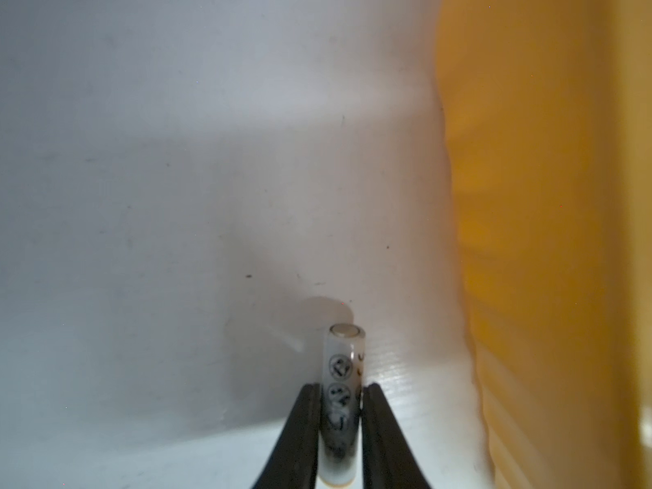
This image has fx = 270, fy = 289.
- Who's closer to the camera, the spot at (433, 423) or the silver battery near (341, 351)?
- the silver battery near (341, 351)
